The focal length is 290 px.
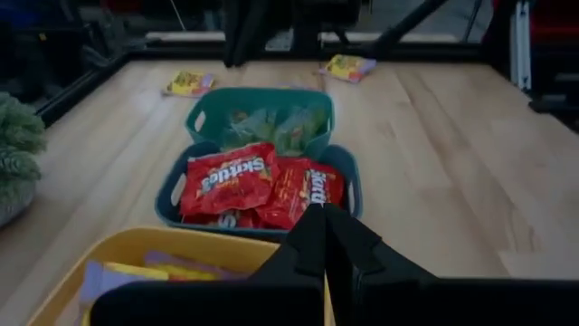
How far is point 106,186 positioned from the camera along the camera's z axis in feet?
1.036

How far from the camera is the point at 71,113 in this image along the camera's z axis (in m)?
0.434

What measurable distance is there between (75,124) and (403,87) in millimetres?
509

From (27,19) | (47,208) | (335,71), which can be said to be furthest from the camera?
(27,19)

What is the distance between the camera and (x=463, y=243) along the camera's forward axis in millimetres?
258

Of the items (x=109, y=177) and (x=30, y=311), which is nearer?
(x=30, y=311)

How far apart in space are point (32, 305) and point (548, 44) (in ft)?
2.856

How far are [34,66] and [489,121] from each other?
2.712m

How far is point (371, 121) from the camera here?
0.413 metres

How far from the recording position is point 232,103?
36.1 cm

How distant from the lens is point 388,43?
0.562 m

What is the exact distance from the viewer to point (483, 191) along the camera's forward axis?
0.307m

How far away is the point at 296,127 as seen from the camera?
0.326 metres

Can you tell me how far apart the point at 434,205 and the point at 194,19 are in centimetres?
279.5

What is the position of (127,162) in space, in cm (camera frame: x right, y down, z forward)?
(-19.6, -0.4, 34.7)

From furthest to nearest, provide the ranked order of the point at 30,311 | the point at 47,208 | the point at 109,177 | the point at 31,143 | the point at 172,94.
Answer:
the point at 172,94
the point at 109,177
the point at 47,208
the point at 31,143
the point at 30,311

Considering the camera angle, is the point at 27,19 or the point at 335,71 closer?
the point at 335,71

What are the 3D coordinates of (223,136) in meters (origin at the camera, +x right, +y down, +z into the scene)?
(-0.084, -0.036, 0.360)

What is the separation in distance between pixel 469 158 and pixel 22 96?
2901 millimetres

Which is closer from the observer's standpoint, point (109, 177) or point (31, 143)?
point (31, 143)

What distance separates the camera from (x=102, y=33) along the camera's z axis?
2.081m

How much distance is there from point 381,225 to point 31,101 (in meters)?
2.834

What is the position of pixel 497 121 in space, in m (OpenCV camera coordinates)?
(0.292, -0.062, 0.413)
